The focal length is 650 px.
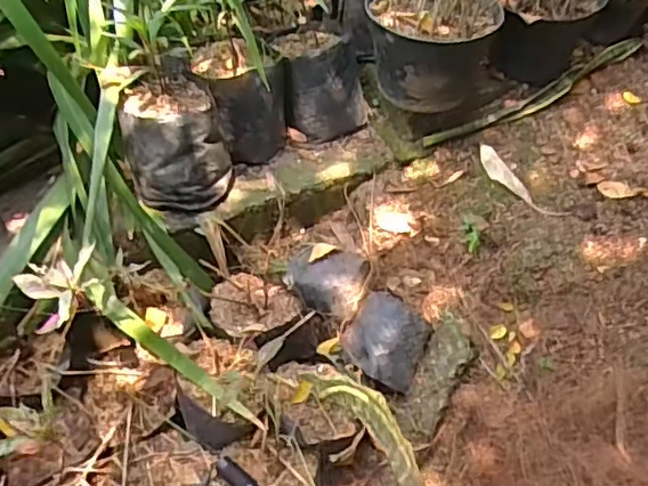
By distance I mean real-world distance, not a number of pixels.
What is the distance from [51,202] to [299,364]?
36.0cm

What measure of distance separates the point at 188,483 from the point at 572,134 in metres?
0.711

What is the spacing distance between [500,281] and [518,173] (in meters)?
0.162

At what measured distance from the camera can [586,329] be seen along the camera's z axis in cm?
78.9

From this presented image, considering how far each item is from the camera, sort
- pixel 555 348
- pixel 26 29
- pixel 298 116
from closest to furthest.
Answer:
1. pixel 26 29
2. pixel 555 348
3. pixel 298 116

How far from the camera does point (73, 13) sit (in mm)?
771

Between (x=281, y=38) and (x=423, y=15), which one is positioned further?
(x=281, y=38)

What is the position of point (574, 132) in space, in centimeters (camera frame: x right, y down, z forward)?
(37.3, -16.4, 95.2)

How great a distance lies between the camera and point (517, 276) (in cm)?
83.7

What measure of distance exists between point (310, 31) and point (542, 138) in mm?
380

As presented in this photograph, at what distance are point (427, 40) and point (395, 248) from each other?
11.12 inches

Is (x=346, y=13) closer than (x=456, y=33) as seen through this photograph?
No

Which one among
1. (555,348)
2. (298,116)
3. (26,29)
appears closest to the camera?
(26,29)

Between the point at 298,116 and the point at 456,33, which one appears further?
the point at 298,116

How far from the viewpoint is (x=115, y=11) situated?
0.811 metres

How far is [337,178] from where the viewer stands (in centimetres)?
92.3

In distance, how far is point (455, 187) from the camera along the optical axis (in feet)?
3.022

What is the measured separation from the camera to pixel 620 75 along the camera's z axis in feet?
3.336

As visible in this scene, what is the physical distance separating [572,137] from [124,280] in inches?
25.88

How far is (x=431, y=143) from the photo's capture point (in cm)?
94.3

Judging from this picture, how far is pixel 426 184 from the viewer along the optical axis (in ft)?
3.074

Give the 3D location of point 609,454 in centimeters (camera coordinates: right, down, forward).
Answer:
(29.9, 22.1, 66.8)

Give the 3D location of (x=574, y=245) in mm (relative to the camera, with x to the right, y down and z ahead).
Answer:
(326, 4, 832)
